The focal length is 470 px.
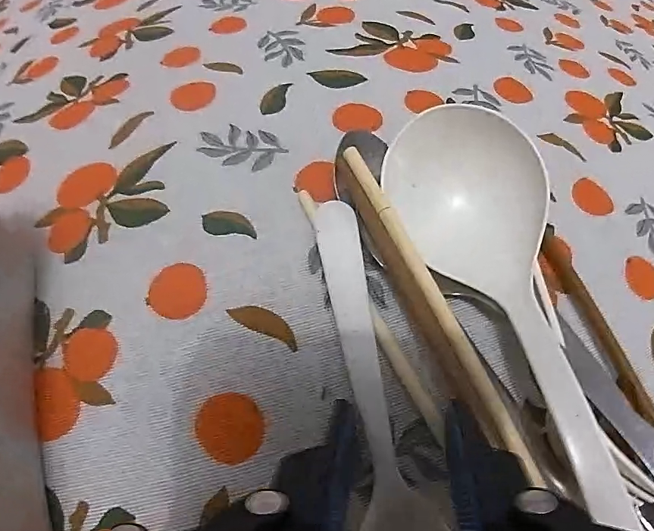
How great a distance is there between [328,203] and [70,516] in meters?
0.13

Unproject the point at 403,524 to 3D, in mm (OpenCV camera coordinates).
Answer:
(19, 69, 110)

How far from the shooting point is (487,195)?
0.479ft

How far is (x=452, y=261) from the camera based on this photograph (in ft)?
0.48

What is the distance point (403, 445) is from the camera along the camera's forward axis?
125 mm

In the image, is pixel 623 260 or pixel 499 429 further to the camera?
pixel 623 260

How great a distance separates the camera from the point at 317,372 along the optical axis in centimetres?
13.6

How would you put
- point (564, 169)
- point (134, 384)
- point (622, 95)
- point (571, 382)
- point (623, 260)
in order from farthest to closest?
point (622, 95) > point (564, 169) > point (623, 260) > point (134, 384) > point (571, 382)

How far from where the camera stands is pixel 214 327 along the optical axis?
0.470 feet

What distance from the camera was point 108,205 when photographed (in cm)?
16.8

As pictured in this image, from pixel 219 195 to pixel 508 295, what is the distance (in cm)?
10.8

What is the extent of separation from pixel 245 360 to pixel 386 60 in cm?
16.6

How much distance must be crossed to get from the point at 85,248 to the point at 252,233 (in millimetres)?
65

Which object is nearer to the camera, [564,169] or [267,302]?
[267,302]

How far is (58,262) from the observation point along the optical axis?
155 mm

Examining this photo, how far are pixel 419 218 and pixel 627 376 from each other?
91 millimetres

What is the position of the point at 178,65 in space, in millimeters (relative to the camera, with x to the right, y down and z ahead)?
(-79, -102, 217)

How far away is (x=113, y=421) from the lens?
12.6 centimetres

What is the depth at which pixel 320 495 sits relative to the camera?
0.08m

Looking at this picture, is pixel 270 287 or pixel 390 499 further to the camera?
pixel 270 287

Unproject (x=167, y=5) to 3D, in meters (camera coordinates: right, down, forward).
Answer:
(-0.109, -0.167, 0.256)

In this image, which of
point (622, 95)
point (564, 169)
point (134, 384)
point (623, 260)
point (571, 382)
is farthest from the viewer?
point (622, 95)

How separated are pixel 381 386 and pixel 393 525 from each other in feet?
0.13
